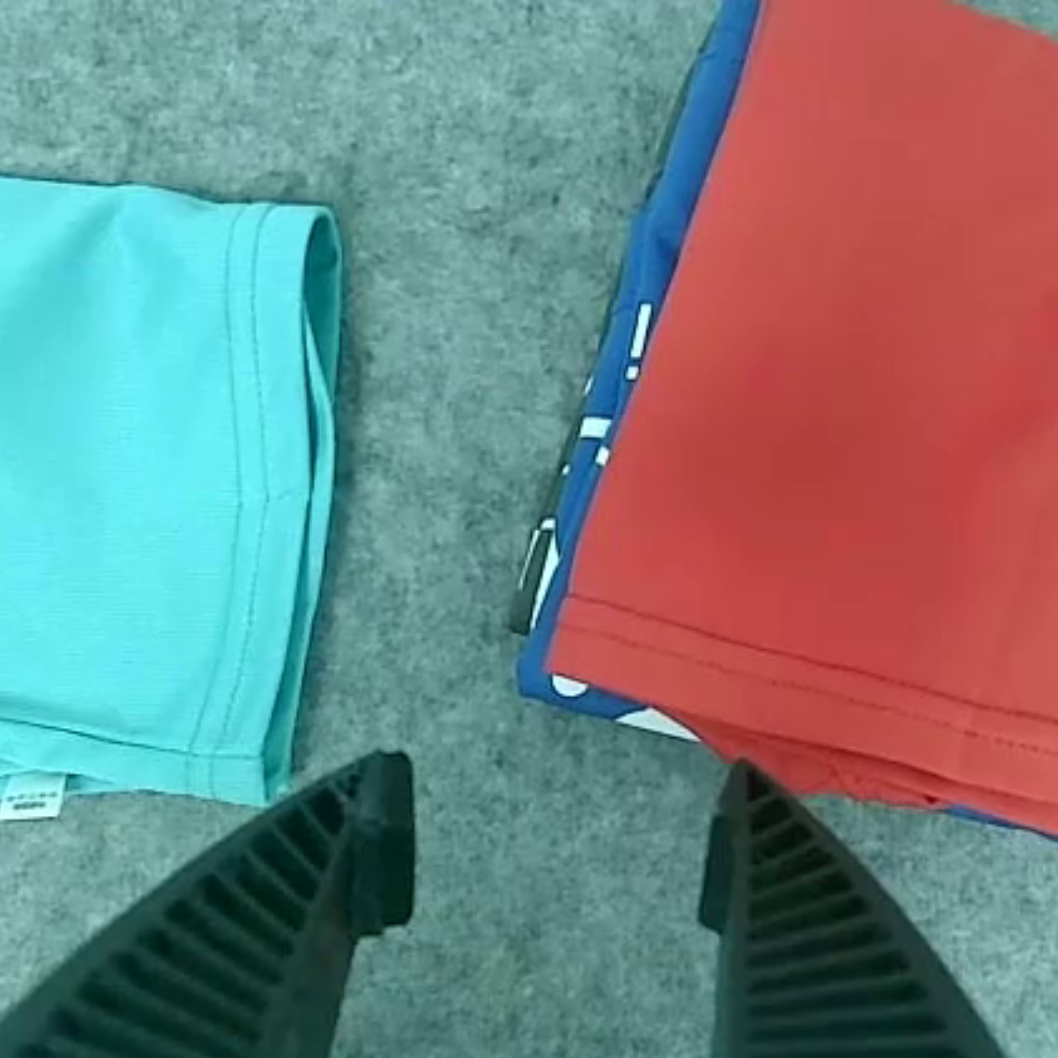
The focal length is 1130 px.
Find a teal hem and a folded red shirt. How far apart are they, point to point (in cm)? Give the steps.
Teal hem: at (277, 503), depth ≈ 27.7 cm
Folded red shirt: at (943, 378), depth ≈ 25.0 cm
Gap in the image plane ≈ 15.4 cm
Depth gap = 27.7 - 25.0 = 2.7 cm
Total distance = √(gap in the image plane² + depth gap²) = √(15.4² + 2.7²) = 15.6 cm
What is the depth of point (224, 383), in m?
0.274
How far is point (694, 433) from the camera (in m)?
0.249
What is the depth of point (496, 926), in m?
0.288
